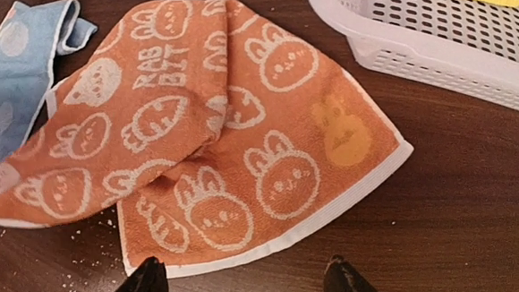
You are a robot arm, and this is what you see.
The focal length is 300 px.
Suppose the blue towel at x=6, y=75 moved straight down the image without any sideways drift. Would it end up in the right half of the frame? no
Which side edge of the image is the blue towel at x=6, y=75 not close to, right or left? right
